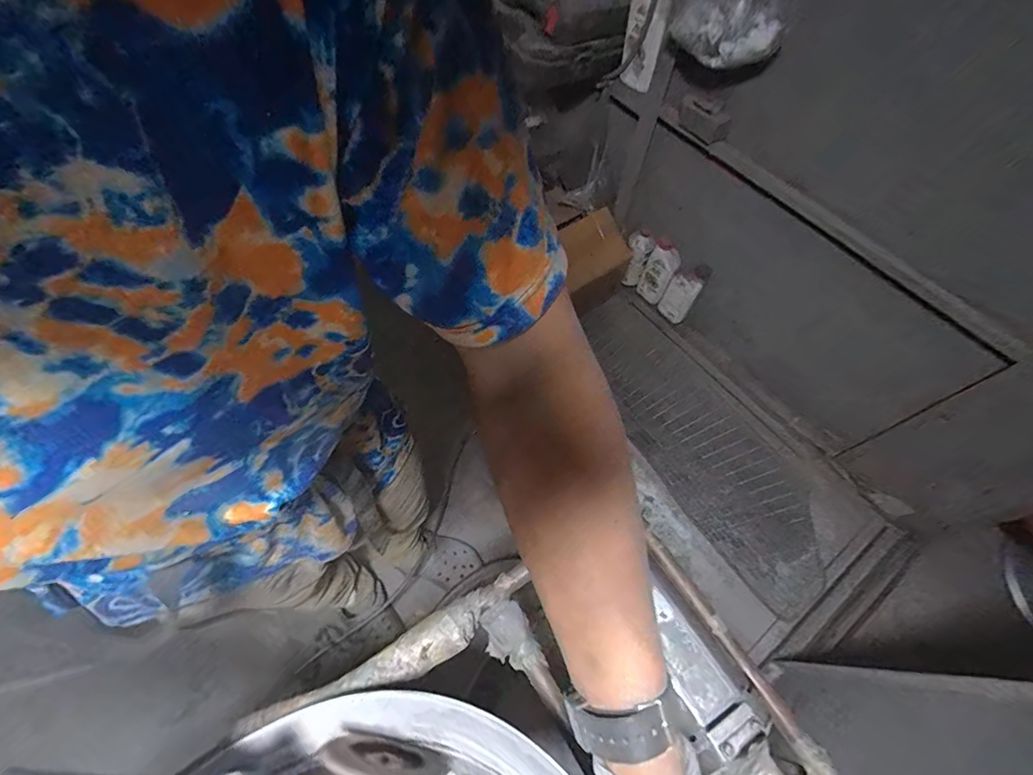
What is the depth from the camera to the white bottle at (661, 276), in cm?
151.4
